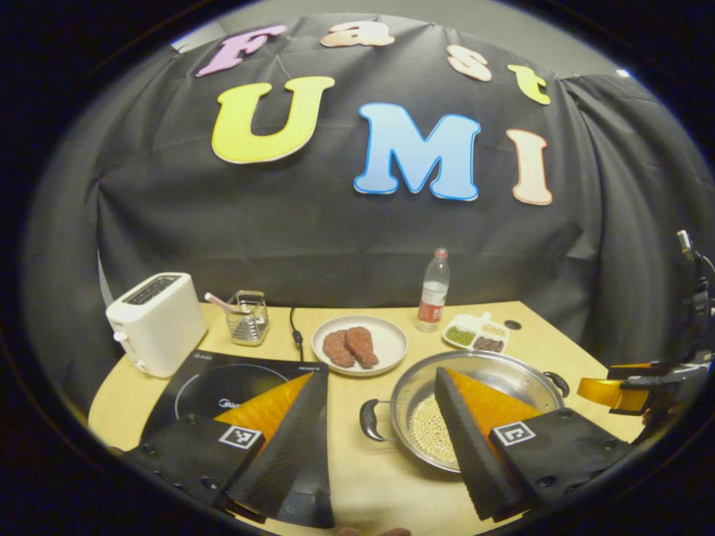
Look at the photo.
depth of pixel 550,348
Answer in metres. 0.461m.
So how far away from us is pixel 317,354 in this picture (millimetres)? I'd estimate 477mm.
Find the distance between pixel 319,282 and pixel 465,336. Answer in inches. About 17.5in, straight-line.
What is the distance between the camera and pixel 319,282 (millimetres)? Roughly 698mm.
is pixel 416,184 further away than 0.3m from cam Yes
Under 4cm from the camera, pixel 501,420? No
